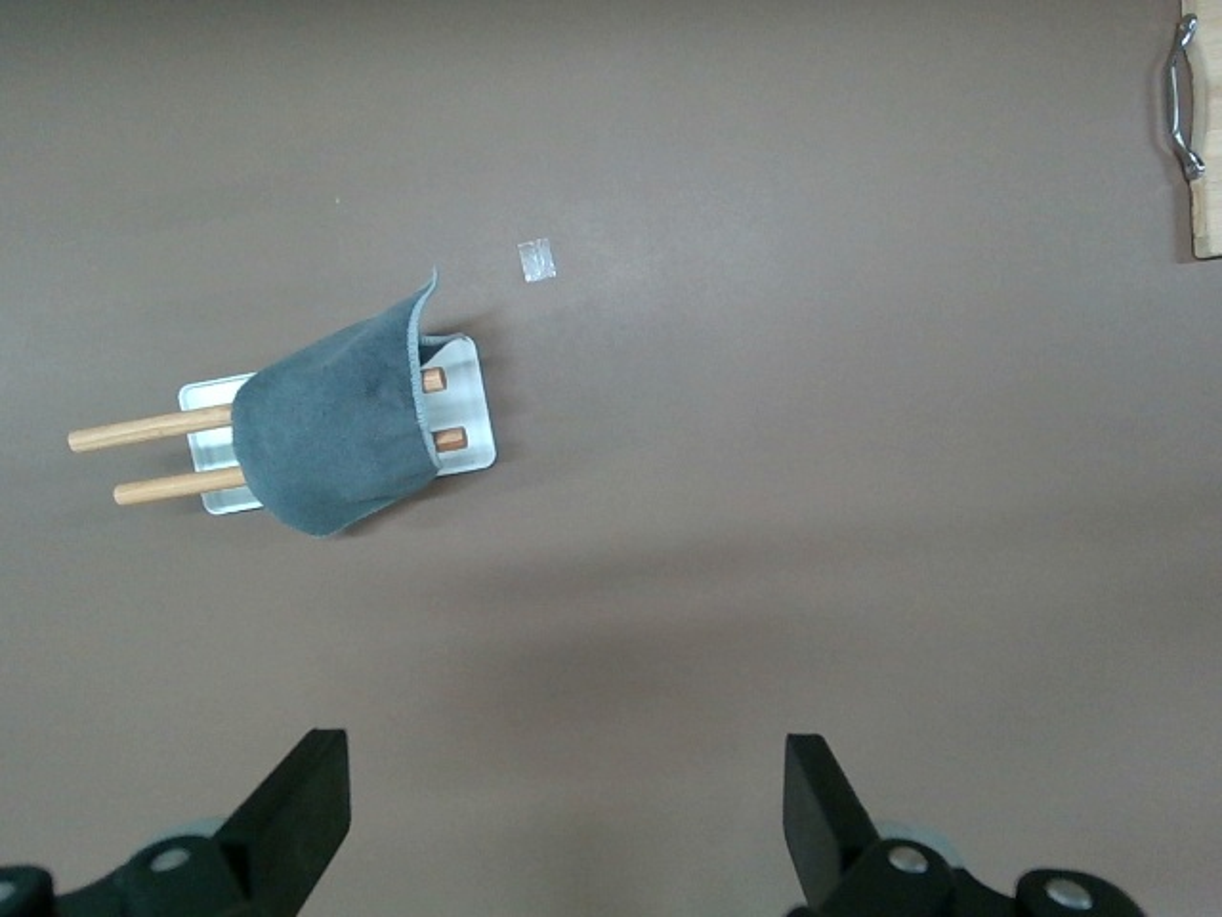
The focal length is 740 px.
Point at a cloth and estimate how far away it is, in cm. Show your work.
Location: (333, 440)
Edge pixels: (319, 340), (406, 495)
Span in pixels = √((406 - 319)² + (495 - 340)²) = 178 px
True span ≈ 11.8 cm
Depth = focal length × true span / span in pixels = 740 × 11.8 / 178 = 49.1 cm
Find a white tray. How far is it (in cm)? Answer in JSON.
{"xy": [461, 405], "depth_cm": 58.7}
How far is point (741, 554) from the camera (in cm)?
60.1
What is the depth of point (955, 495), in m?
0.595
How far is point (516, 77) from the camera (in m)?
0.565
